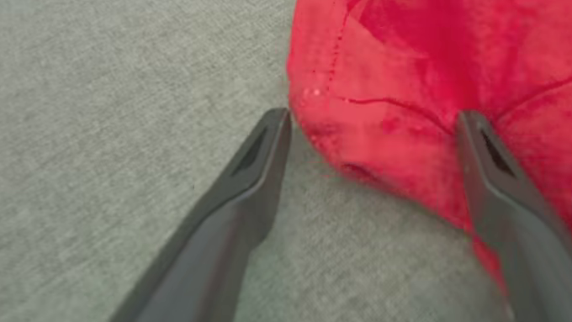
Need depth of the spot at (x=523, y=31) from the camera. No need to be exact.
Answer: The spot at (x=523, y=31) sits about 9 cm away.
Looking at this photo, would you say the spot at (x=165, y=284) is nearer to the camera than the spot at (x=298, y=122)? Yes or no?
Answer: yes
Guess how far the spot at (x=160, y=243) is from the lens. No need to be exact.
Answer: 10 cm.
